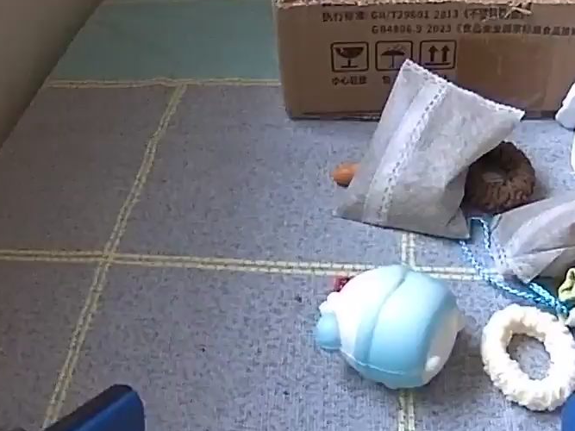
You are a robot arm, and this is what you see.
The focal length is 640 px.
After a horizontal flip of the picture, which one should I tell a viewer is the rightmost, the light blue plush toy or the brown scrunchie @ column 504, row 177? the light blue plush toy
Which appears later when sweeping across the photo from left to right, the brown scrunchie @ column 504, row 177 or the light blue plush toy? the brown scrunchie
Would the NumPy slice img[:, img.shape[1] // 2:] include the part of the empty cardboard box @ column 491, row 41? yes
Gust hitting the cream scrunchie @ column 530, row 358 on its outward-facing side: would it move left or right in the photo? left
